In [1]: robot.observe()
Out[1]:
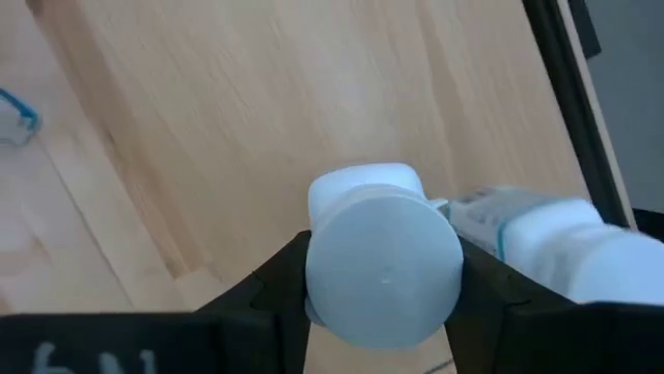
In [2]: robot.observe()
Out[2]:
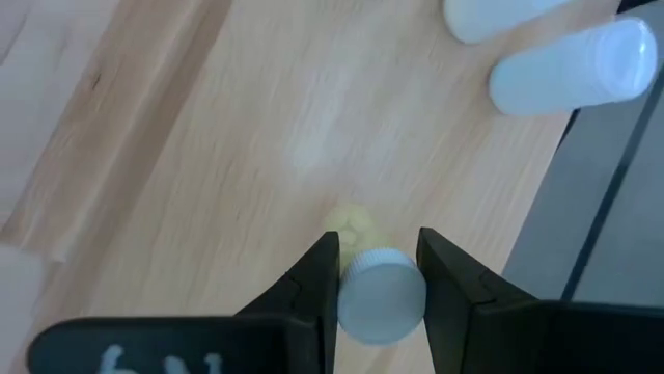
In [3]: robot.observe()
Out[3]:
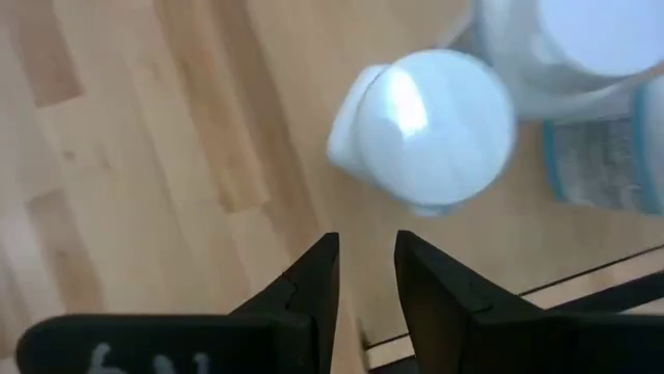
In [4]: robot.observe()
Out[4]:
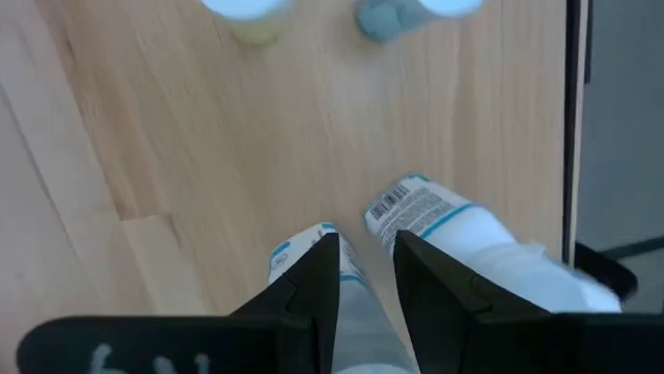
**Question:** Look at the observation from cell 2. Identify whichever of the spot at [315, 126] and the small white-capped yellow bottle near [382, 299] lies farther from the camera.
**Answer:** spot at [315, 126]

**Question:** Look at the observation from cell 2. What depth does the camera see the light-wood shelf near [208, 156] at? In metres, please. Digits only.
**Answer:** 0.15

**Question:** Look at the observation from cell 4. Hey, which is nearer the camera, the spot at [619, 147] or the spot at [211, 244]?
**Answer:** spot at [211, 244]

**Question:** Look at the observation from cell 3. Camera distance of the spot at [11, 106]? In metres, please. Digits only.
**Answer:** 0.31

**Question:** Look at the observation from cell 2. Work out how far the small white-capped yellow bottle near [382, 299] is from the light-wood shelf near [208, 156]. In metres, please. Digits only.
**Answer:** 0.10

